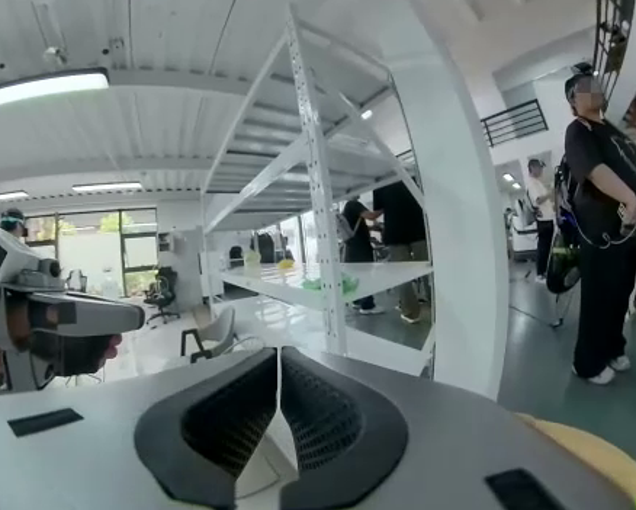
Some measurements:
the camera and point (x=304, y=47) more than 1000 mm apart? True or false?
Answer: false
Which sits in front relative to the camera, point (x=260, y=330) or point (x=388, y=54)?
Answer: point (x=388, y=54)
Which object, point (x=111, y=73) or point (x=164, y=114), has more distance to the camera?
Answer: point (x=164, y=114)
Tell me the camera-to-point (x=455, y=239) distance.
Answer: 690 mm
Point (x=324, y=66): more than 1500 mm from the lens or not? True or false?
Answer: false
